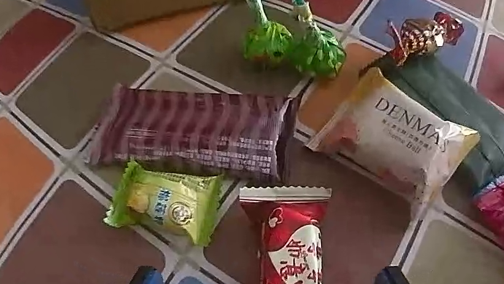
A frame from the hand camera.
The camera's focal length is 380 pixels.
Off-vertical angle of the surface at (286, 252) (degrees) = 87
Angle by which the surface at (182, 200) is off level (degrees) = 23
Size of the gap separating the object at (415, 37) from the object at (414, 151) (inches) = 0.5
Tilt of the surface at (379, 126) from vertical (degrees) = 70
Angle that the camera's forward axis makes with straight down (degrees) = 33
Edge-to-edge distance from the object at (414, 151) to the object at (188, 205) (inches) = 1.6
